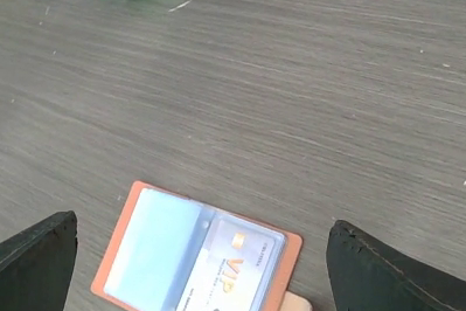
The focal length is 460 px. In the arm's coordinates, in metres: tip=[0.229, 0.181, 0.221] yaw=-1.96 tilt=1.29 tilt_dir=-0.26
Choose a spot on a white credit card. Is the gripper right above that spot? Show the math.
White credit card: pixel (222, 288)
Where the gripper would land: (322, 298)
Error right in the image ≈ -0.072 m
Error up in the image ≈ 0.010 m
Image right, in the arm's axes = (cos(yaw), sin(yaw)) = (cos(-1.96), sin(-1.96)) = (-0.379, -0.925)
Image up, in the arm's axes = (-sin(yaw), cos(yaw)) = (0.925, -0.379)
Move = error right * image right + error up * image up = -0.072 * (-0.379, -0.925) + 0.010 * (0.925, -0.379) = (0.037, 0.063) m
Target = tip + move = (0.229, 0.181) + (0.037, 0.063) = (0.266, 0.244) m
Distance to move = sqrt(0.037^2 + 0.063^2) = 0.073 m
Lined up (within 0.02 m)? 0.073 >= 0.02, so no
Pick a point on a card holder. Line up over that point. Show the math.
Card holder: pixel (190, 267)
Where the gripper would land: (322, 298)
Error right in the image ≈ -0.099 m
Error up in the image ≈ 0.028 m
Image right, in the arm's axes = (cos(yaw), sin(yaw)) = (cos(-1.96), sin(-1.96)) = (-0.379, -0.925)
Image up, in the arm's axes = (-sin(yaw), cos(yaw)) = (0.925, -0.379)
Move = error right * image right + error up * image up = -0.099 * (-0.379, -0.925) + 0.028 * (0.925, -0.379) = (0.063, 0.081) m
Target = tip + move = (0.229, 0.181) + (0.063, 0.081) = (0.292, 0.262) m
Distance to move = sqrt(0.063^2 + 0.081^2) = 0.103 m
Lined up to begin with (within 0.02 m)? 0.103 >= 0.02, so no
